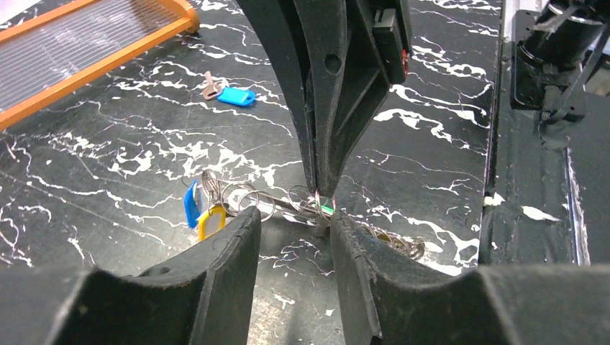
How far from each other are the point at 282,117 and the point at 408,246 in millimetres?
185

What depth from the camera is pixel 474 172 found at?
292mm

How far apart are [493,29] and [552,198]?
0.266 m

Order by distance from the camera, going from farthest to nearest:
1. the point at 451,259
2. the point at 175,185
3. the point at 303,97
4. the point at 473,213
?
the point at 175,185, the point at 473,213, the point at 451,259, the point at 303,97

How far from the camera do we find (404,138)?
0.319 m

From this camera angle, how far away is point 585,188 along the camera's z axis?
0.905 feet

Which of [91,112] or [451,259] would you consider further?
[91,112]

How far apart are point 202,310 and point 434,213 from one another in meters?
0.250

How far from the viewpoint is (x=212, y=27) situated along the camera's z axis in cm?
44.6

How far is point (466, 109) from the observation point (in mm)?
338

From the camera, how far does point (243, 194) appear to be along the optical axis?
0.941ft

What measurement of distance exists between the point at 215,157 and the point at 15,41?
1.188 ft

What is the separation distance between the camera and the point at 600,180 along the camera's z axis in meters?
0.280

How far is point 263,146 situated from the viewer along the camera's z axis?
31.8cm

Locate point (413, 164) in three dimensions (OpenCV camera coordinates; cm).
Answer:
(11.0, -1.0, 29.9)

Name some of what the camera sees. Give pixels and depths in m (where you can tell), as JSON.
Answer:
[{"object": "keys", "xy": [197, 211]}, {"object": "blue key", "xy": [233, 95], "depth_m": 0.355}]

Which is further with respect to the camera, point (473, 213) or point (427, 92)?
point (427, 92)

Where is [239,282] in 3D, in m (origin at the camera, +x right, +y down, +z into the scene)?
(-0.019, 0.033, 0.096)
